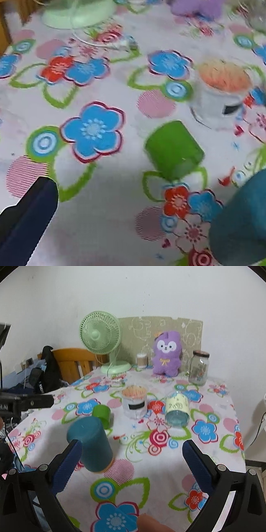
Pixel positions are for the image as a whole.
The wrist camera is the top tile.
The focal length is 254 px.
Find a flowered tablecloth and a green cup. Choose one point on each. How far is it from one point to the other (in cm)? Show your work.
Flowered tablecloth: pixel (100, 211), depth ≈ 24.9 cm
Green cup: pixel (173, 149), depth ≈ 25.7 cm
Difference across the image ≈ 10.3 cm
Depth difference = 25.7 - 24.9 = 0.8 cm
Distance = √(difference across the image² + depth difference²) = √(10.3² + 0.8²) = 10.3 cm
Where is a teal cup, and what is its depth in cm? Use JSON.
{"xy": [245, 219], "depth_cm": 15.7}
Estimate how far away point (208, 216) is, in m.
0.253
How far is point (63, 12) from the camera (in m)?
0.501
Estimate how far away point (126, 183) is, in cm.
27.5
